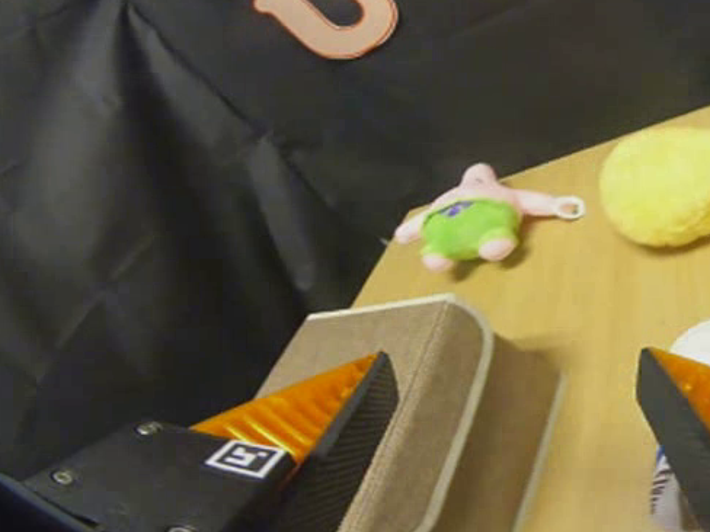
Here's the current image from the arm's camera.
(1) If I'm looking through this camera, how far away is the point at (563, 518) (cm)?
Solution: 28.4
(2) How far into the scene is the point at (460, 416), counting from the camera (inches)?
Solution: 11.9
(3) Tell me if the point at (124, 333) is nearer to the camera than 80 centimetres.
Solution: no
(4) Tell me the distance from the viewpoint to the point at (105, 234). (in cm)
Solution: 97.6
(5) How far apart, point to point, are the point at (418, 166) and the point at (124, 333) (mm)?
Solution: 793
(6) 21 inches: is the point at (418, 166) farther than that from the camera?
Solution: yes
